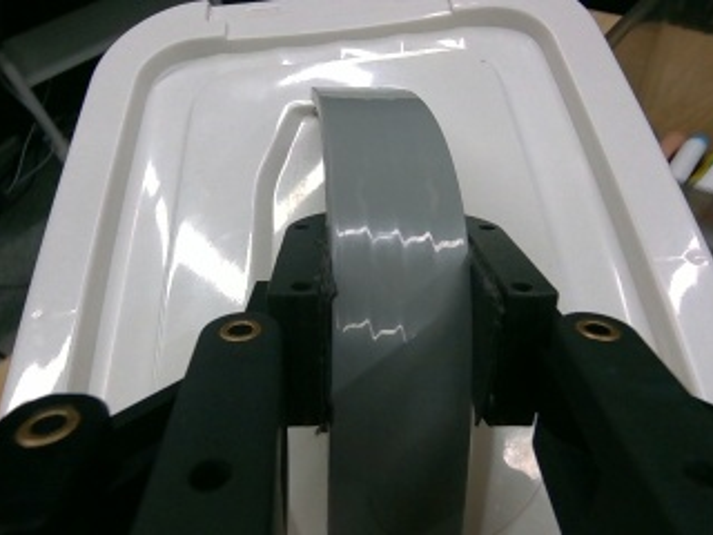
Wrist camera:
Question: If you stretched a string from the spot at pixel 21,273 straight to the spot at pixel 357,393, how long would it be in centimetres? Reply in plain English.
Answer: Looks like 162.7 cm.

Question: Depth of the spot at pixel 357,393 from the viewer in centimetres? Reply in plain English.
Answer: I'd say 8.9 cm.

Question: Looking at this photo, what's the depth of the spot at pixel 466,310 in centimetres? Reply in plain English.
Answer: Maybe 9.4 cm.

Question: What is the depth value of the spot at pixel 524,400 in centimetres? Reply in plain English.
Answer: Somewhere near 8.4 cm.

Question: Estimate depth: the spot at pixel 21,273. In centimetres, please. Reply in plain English.
Answer: Maybe 139.3 cm.

